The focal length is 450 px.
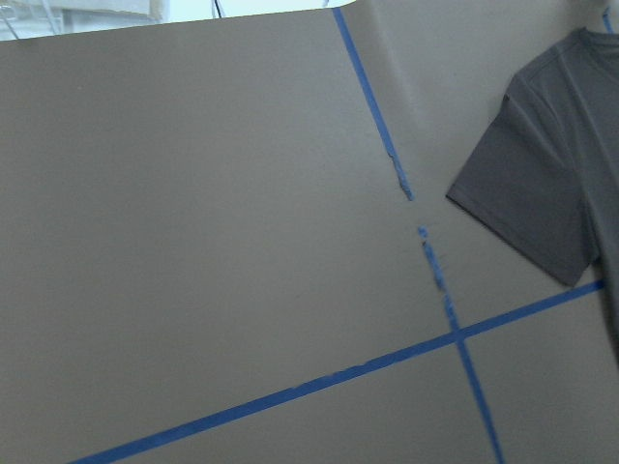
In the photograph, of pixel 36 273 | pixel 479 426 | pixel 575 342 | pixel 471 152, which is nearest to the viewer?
pixel 36 273

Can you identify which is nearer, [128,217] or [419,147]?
[128,217]

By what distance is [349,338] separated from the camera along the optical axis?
42.1 centimetres

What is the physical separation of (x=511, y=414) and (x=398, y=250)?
18.9 centimetres

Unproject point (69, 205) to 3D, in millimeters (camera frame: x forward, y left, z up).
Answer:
(405, 217, 26)

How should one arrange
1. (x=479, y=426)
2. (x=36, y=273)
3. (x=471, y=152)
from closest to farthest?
(x=36, y=273), (x=479, y=426), (x=471, y=152)

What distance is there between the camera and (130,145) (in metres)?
0.43

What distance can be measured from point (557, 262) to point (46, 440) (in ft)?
1.69

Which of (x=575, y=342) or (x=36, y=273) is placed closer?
(x=36, y=273)

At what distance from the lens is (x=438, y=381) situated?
0.43 meters

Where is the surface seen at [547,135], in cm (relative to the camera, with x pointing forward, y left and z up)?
(54.9, -29.1, 12.1)

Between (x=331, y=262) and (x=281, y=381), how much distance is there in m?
0.12

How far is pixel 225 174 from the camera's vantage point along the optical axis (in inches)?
17.55

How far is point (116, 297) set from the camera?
1.277ft

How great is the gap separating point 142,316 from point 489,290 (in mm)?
341

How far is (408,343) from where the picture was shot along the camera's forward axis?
43.1 cm

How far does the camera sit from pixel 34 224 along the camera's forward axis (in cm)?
39.4

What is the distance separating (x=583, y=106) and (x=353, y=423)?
0.49m

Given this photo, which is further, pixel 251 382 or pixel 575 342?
pixel 575 342

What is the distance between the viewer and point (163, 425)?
367 mm

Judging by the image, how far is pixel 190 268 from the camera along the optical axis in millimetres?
410

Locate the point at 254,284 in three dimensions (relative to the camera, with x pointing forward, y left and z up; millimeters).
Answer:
(418, 51, -46)

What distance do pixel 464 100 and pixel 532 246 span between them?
0.19 m
